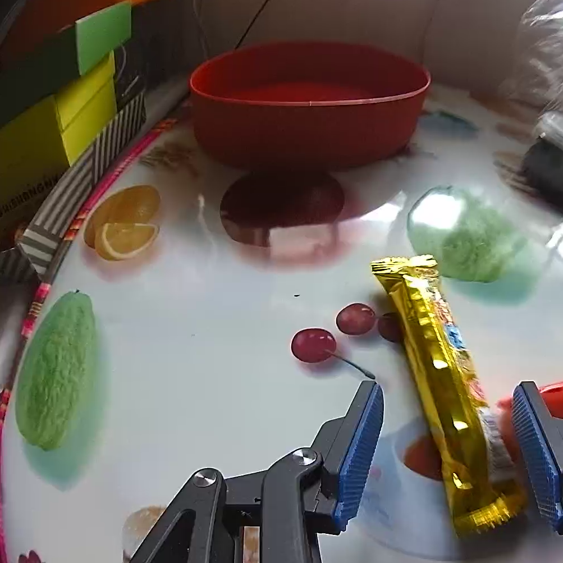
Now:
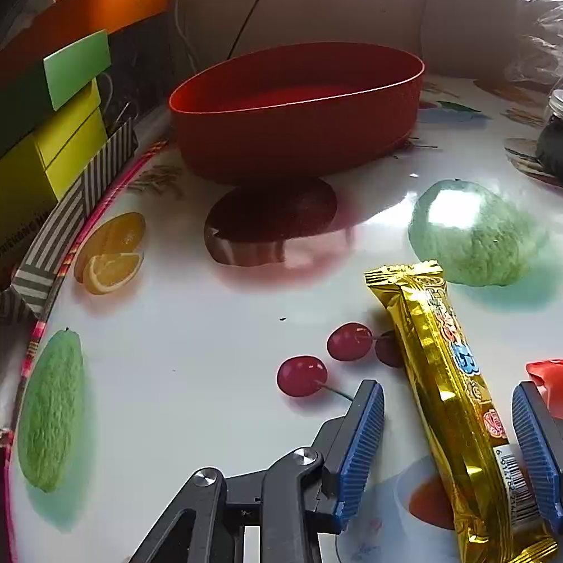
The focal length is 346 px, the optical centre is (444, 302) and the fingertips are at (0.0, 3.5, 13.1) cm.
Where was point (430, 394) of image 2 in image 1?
[425, 364]
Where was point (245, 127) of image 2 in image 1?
[262, 118]
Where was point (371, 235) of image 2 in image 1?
[374, 229]
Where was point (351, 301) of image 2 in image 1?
[357, 284]
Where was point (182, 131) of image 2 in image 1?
[198, 113]
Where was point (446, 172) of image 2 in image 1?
[441, 178]
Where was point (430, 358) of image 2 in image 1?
[427, 334]
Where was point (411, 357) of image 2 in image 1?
[409, 334]
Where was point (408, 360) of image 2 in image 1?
[407, 336]
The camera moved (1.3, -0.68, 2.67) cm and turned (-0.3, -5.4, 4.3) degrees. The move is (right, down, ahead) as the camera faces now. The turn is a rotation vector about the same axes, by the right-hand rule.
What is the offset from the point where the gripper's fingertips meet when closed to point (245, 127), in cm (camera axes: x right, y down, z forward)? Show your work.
Match in image 1: (262, 118)
Lens distortion: too large to triangulate
Depth ≈ 15.7 cm
Right of the camera ≈ -11.6 cm
Down from the camera ≈ -10.2 cm
From the fingertips = (right, down, depth) - fingertips = (-11.6, -10.2, 15.7) - (0.0, 3.5, 13.1) = (-11.6, -13.7, 2.6) cm
Between the fingers? no
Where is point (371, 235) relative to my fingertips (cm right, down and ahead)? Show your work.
Match in image 1: (374, 229)
Lens distortion: small
With the camera's turn undone = (374, 229) rotated by (0.3, 5.4, -4.3) degrees = (402, 232)
Shift in x = 402 - 371 = 31 px
Pixels from centre = 402 - 444 = -42 px
Depth = (focal length × move right - pixels from centre × move ahead) / shift = (346 × 1.3 - (-42) × 2.67) / 31 = (449.8 - (-112.14)) / 31 = 561.94 / 31 = 18.1 cm
Right of the camera = (x - centre x) × depth / focal length = (371 - 444) × 18.1 / 346 = -3.8 cm
Down from the camera = (y - centre y) × depth / focal length = (235 - 302) × 18.1 / 346 = -3.5 cm
From the fingertips = (right, down, depth) - fingertips = (-3.8, -3.5, 18.1) - (0.0, 3.5, 13.1) = (-3.8, -7.0, 5.0) cm
Between the fingers? no
